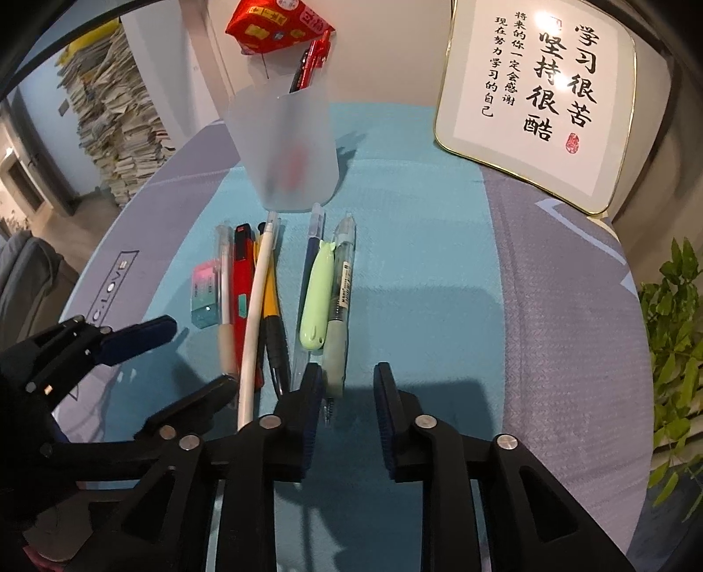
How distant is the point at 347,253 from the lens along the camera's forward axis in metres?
0.17

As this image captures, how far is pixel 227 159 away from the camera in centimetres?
26.6

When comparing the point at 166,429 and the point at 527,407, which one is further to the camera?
the point at 527,407

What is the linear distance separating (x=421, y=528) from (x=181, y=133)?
0.92 m

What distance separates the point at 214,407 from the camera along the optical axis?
111 mm

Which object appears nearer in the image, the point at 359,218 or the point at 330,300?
the point at 330,300

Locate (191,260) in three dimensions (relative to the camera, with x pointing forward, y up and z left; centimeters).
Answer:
(19.0, 3.2, 12.7)

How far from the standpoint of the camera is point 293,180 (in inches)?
6.85

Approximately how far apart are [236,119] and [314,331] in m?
0.14

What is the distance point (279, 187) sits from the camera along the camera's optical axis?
17.9cm

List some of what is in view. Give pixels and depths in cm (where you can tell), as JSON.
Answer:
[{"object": "bench", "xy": [439, 263], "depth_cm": 16.4}, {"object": "grey-grip clear pen", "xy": [340, 303]}, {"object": "paper stacks", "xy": [118, 131]}]

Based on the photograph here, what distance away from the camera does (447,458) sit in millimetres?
61

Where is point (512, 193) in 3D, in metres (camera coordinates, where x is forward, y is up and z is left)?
(0.192, 0.093, -0.142)

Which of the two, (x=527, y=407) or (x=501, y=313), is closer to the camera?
(x=527, y=407)

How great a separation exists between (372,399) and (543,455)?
10.1 centimetres

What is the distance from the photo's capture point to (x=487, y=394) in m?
0.12

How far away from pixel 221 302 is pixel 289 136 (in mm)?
113

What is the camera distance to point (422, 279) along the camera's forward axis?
15.9 cm
